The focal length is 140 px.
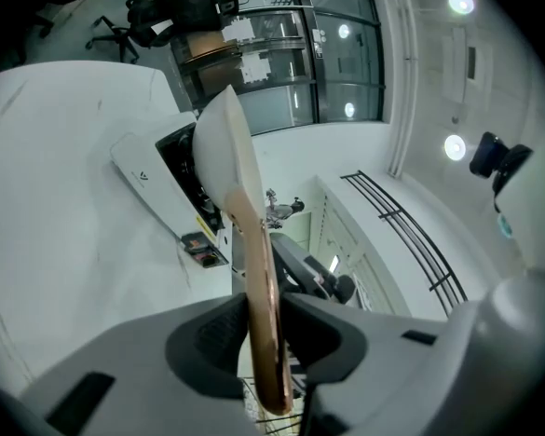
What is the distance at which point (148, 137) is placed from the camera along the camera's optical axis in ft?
0.474

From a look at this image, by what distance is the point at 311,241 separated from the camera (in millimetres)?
4979

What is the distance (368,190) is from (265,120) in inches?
104.99

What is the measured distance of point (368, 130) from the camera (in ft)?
8.828

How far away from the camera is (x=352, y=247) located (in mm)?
2757

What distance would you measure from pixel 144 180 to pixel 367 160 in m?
4.301

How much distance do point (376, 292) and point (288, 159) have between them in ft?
10.450

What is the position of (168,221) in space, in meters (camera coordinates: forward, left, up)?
(0.209, 0.181, -0.004)

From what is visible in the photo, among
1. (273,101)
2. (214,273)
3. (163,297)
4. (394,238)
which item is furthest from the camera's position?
(273,101)

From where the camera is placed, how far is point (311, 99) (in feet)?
7.825

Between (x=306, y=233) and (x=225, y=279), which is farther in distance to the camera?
(x=306, y=233)

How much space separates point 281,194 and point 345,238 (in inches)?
72.99

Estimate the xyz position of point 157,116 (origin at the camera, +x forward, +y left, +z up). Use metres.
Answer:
(0.238, 0.271, 0.250)

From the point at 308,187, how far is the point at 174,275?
11.745 ft

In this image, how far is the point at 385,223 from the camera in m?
2.213

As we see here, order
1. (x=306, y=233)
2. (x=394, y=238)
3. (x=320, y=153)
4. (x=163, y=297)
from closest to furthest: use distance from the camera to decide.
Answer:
1. (x=163, y=297)
2. (x=394, y=238)
3. (x=320, y=153)
4. (x=306, y=233)

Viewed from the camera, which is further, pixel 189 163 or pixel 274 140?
pixel 274 140

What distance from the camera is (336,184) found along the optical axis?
293.9cm

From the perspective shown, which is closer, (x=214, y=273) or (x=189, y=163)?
(x=189, y=163)

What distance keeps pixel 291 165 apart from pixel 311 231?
96.41 inches

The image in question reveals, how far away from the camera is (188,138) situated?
0.246 metres

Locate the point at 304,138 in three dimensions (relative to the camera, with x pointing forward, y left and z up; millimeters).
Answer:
(2702, -666, 1657)

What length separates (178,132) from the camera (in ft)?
0.686
